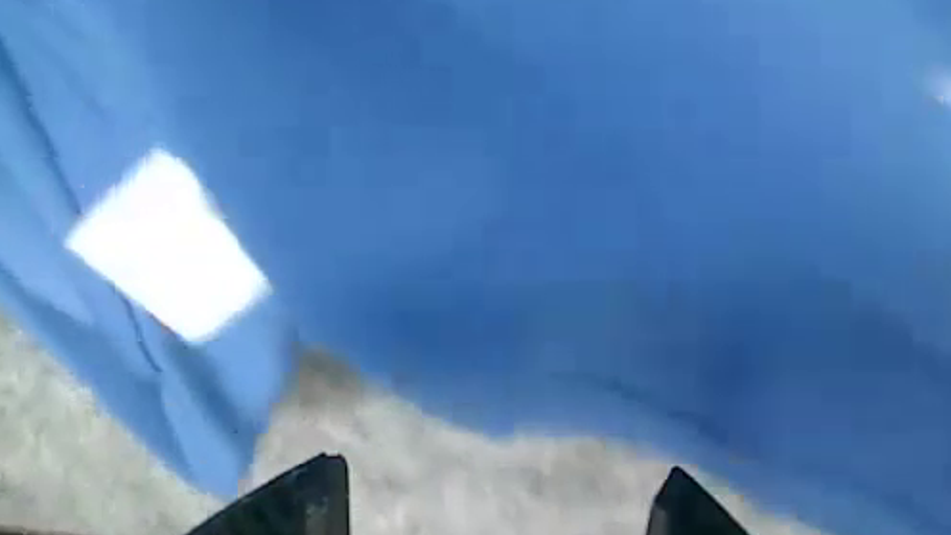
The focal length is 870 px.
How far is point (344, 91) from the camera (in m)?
0.130
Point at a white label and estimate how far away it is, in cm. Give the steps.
Position in the image: (167, 246)
Edge pixels: (110, 188), (239, 317)
Size in pixels = √((239 − 110)² + (317 − 188)²) = 182 px
True size ≈ 3.2 cm
Depth = focal length × true size ÷ size in pixels = 870 × 3.2 ÷ 182 = 15.3 cm
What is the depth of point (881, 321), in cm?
14.1
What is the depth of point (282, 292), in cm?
15.8
